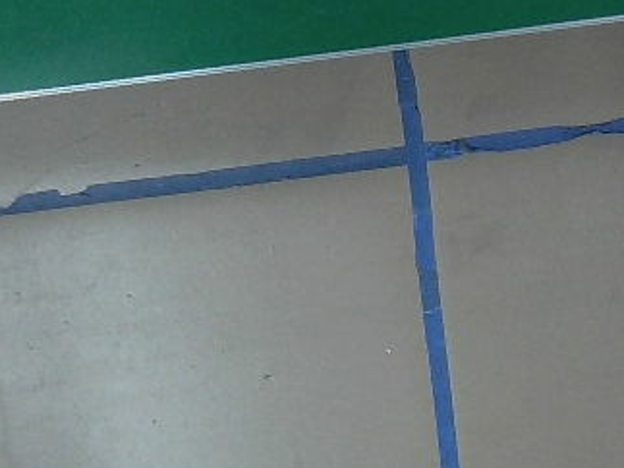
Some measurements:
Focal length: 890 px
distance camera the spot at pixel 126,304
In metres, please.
It's about 0.488 metres away.
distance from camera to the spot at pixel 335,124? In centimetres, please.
I'd estimate 47.3 centimetres.
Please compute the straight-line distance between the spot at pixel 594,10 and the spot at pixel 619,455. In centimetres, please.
Roughly 24.4 centimetres in a straight line.
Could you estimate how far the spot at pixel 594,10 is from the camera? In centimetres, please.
Approximately 38.9 centimetres.
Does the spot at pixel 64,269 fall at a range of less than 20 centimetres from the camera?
No
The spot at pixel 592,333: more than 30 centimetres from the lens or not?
Yes
